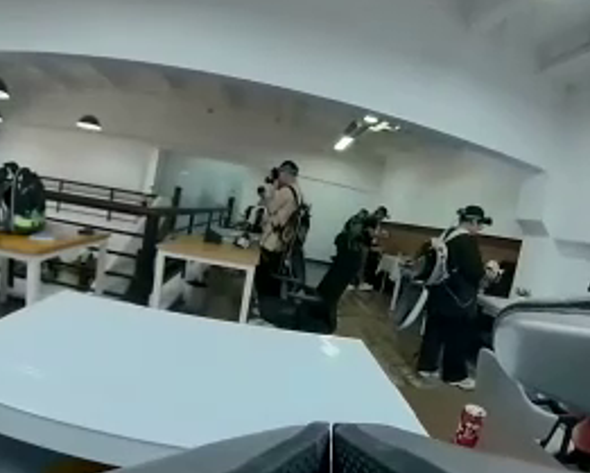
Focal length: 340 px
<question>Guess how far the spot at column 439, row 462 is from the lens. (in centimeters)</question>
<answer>The depth is 6.7 cm.</answer>
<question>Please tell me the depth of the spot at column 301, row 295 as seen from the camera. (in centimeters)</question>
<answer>Estimated at 245.6 cm.</answer>
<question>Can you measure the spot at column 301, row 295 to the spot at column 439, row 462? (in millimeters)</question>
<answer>That's roughly 2418 mm.</answer>
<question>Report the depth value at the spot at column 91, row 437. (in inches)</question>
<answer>Estimated at 7.9 in.</answer>
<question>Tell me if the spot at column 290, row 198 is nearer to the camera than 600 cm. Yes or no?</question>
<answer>Yes.</answer>
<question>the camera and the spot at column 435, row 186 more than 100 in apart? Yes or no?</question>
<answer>Yes.</answer>
